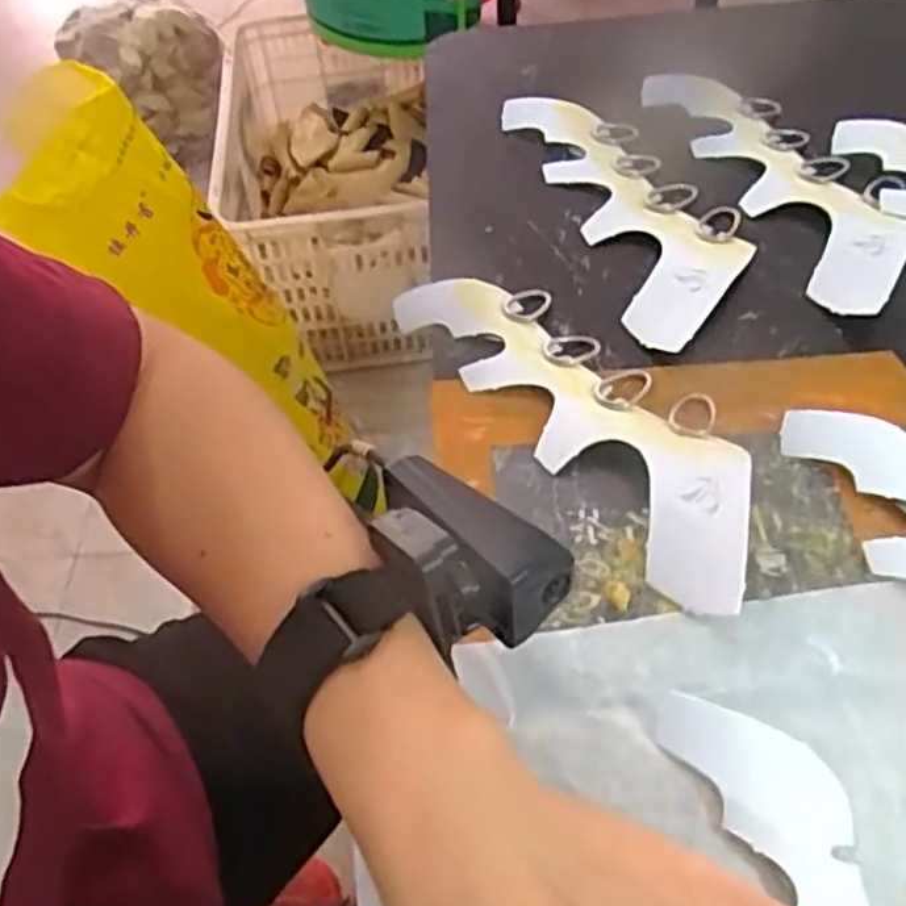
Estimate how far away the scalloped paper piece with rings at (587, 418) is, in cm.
39.7
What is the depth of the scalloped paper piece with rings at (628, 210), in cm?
49.3
